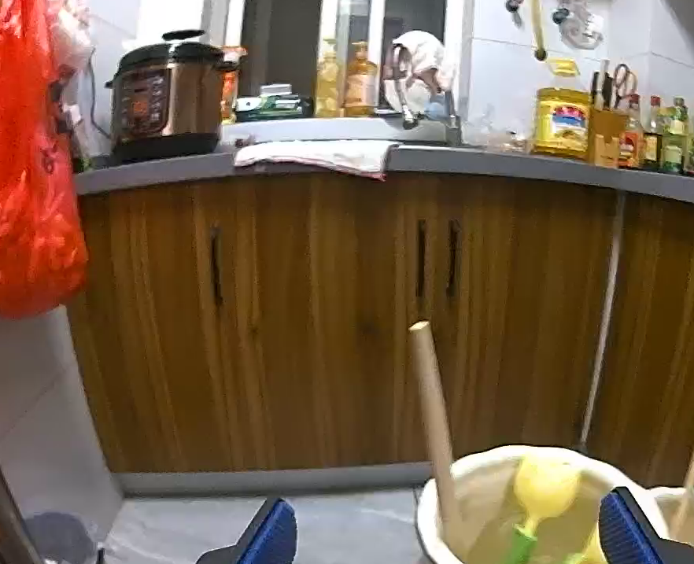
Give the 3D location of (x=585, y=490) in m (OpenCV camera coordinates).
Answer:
(0.088, 0.077, 0.154)

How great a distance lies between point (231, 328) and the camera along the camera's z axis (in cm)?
98.2

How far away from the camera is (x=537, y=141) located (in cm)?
131.0

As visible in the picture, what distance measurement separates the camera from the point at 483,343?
3.303 ft

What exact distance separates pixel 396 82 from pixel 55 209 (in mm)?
862

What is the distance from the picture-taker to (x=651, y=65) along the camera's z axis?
1131 mm

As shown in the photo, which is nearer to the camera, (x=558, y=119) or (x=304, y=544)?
(x=304, y=544)

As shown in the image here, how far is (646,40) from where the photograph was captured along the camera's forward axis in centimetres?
113.2

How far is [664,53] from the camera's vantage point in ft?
3.676

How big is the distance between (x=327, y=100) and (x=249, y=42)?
1.270ft

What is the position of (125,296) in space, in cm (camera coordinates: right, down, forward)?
(-47.2, 1.2, 95.5)

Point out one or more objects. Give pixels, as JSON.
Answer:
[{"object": "wooden stick", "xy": [434, 431]}, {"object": "red bag", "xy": [21, 171]}]

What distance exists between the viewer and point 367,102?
145.4 cm

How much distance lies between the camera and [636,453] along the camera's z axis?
0.832 metres

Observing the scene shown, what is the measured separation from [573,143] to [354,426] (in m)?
0.982

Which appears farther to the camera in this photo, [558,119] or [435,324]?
[558,119]

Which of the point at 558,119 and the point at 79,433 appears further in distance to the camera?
the point at 558,119

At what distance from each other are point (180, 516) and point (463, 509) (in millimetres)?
1100
